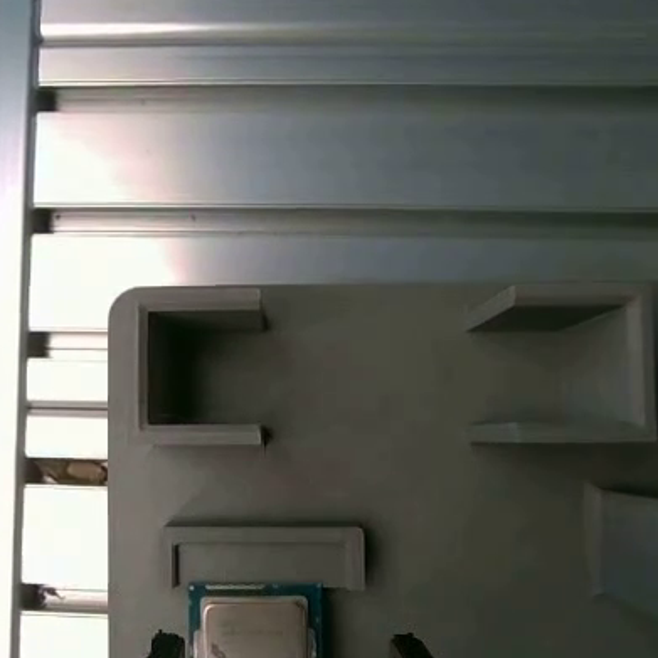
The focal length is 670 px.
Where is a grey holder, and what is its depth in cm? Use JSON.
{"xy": [581, 339], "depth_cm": 18.2}
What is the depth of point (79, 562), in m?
0.209
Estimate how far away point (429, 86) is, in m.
0.208
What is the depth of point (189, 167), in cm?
21.1
